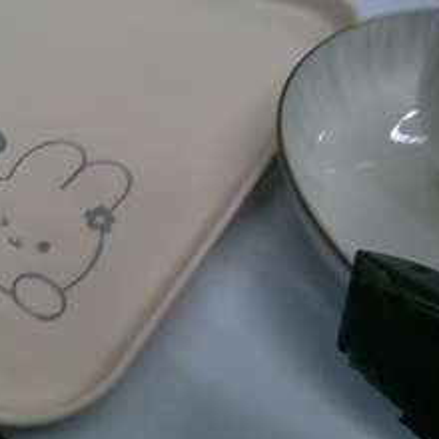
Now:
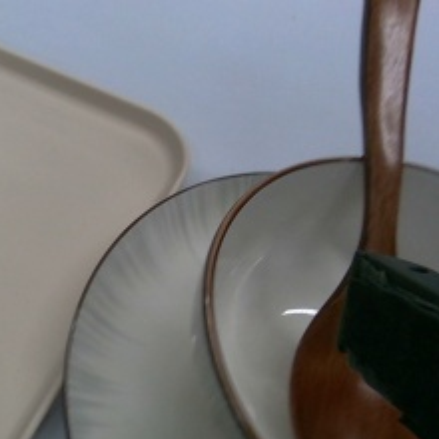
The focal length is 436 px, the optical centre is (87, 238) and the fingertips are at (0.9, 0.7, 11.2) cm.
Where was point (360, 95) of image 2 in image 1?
out of view
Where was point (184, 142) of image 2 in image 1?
[353, 9]
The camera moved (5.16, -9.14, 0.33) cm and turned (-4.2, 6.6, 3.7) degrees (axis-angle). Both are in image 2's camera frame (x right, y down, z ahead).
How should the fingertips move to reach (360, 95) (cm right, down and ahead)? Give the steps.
Same point in image 1: out of view, so can't triangulate
Estimated depth ≈ 13.9 cm
Right of the camera = (x − centre x) × depth ÷ focal length = (360 − 87) × 13.9 ÷ 436 = 8.7 cm
Down from the camera = (y − centre y) × depth ÷ focal length = (95 − 238) × 13.9 ÷ 436 = -4.6 cm
From the fingertips = (right, down, depth) − fingertips = (8.7, -4.6, 13.9) − (0.9, 0.7, 11.2) = (7.8, -5.3, 2.7) cm
Between the fingers? no
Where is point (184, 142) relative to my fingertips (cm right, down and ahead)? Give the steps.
Same point in image 1: (353, 9)
Lens distortion: small
With the camera's turn undone = (353, 9) rotated by (4.2, -6.6, -3.7) degrees = (282, -33)
Disparity in y = -33 − 142 = -175 px
Pixels from centre = -33 − 238 = -271 px
Depth = (focal length × move down − pixels from centre × move ahead) ÷ disparity = (436 × (-9.14) − (-271) × 0.33) ÷ (-175) = (-3985.04 − (-89.43)) ÷ (-175) = -3895.61 ÷ (-175) = 22.3 cm
Right of the camera = (x − centre x) × depth ÷ focal length = (184 − 87) × 22.3 ÷ 436 = 5.0 cm
Down from the camera = (y − centre y) × depth ÷ focal length = (142 − 238) × 22.3 ÷ 436 = -4.9 cm
From the fingertips = (right, down, depth) − fingertips = (5.0, -4.9, 22.3) − (0.9, 0.7, 11.2) = (4.1, -5.6, 11.1) cm
Between the fingers? no
